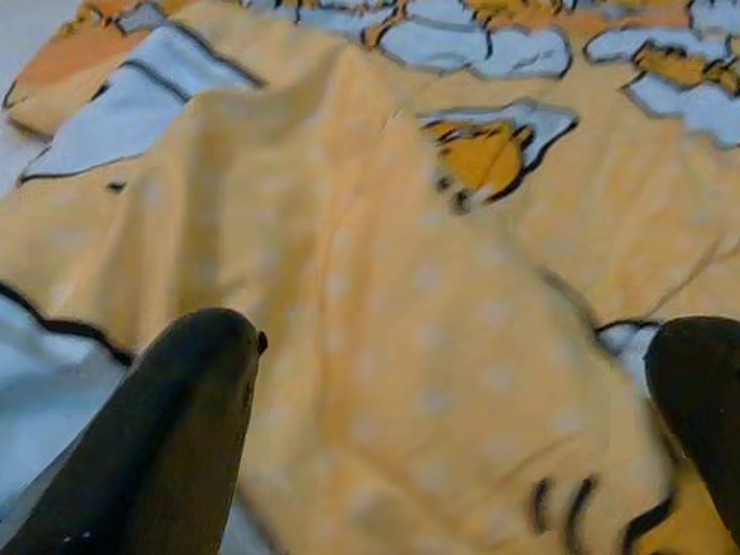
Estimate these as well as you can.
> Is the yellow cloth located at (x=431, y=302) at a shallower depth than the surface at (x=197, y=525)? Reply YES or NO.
NO.
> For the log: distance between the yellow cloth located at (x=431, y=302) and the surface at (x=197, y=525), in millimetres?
Approximately 176 mm.
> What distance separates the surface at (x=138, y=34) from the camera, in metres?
Approximately 0.581 m.
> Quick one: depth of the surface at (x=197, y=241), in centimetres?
Approximately 28.4 cm.
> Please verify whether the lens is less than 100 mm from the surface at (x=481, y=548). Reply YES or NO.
NO.
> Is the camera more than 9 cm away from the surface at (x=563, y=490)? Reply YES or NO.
YES.
